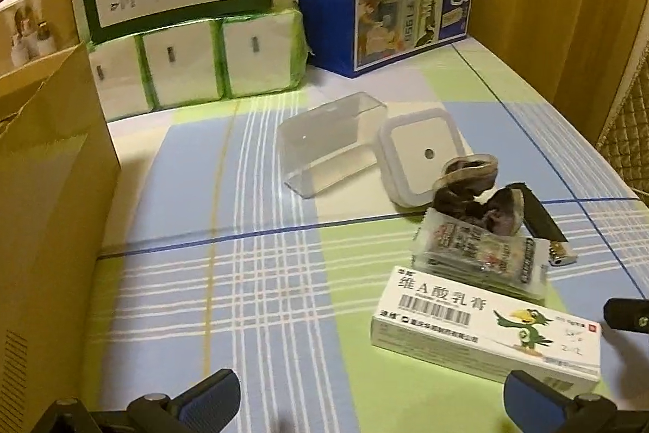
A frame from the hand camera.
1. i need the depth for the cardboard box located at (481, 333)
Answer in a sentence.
The depth of the cardboard box located at (481, 333) is 20.2 centimeters.
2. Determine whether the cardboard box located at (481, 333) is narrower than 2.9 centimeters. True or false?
False
